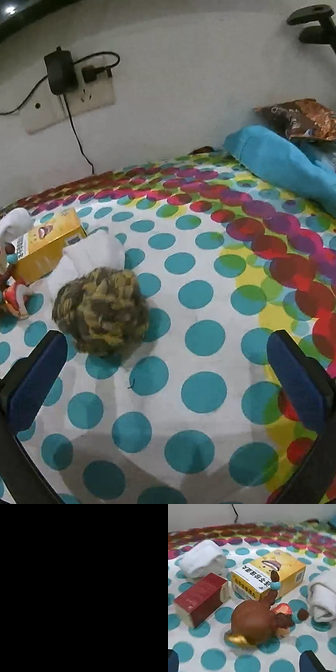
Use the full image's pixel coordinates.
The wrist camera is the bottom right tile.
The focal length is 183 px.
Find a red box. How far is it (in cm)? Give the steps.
Pixel: (201, 598)
Endpoints: (192, 585), (214, 612)
Span in the image = sqrt((214 - 192)**2 + (612 - 585)**2) = 35 px
Physical span ~ 3.9 cm
Depth = focal length * physical span / span in the image = 183 * 3.9 / 35 = 20.4 cm
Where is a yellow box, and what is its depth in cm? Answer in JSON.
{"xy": [268, 573], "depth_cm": 21.3}
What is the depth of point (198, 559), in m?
0.227
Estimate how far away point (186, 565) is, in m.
0.231
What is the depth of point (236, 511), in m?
0.372
